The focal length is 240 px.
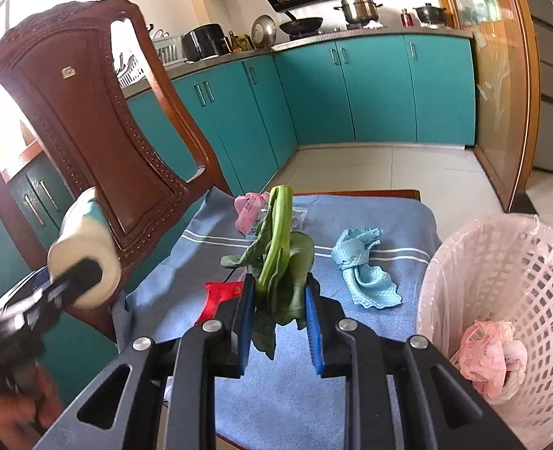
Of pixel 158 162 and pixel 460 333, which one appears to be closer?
pixel 460 333

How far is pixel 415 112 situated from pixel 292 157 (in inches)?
34.72

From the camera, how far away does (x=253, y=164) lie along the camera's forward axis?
118.6cm

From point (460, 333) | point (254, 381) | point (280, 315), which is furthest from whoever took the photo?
point (460, 333)

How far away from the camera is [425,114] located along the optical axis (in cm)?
109.3

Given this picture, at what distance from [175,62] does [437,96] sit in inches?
53.98

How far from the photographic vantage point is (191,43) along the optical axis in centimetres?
103.1

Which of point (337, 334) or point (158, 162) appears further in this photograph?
point (158, 162)

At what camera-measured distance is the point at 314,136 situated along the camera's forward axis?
5.008ft

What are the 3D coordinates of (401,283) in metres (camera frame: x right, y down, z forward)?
(0.140, 0.066, 0.232)

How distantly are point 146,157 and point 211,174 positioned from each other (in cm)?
14.9

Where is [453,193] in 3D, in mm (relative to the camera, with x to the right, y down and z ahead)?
(849, -147, 891)

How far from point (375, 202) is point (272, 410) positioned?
31.7cm

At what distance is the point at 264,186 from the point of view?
51.08 inches

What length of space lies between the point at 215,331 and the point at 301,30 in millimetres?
1709

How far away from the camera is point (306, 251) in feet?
0.39

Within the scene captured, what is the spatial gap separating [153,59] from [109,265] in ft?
1.43

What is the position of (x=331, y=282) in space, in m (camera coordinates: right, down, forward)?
(0.066, 0.069, 0.273)

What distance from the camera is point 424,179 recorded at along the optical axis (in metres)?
1.03

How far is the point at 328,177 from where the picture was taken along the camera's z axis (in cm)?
128.3

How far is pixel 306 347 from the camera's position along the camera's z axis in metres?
0.22

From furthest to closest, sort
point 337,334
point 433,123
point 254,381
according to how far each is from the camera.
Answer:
1. point 433,123
2. point 254,381
3. point 337,334

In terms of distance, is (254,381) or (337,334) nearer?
(337,334)
